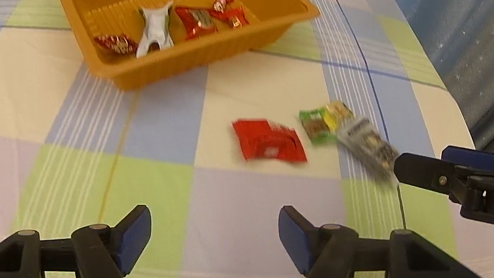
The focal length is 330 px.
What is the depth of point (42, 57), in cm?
35.3
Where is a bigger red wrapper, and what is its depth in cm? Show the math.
Pixel: (261, 138)
Opposite edges: (238, 139), (300, 142)
Span in the image = √((300 - 238)² + (142 - 139)²) = 62 px
Actual span ≈ 6.1 cm
Depth = focal length · actual span / span in the image = 330 · 6.1 / 62 = 32.5 cm
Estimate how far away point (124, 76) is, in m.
0.305
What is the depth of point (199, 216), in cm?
27.1
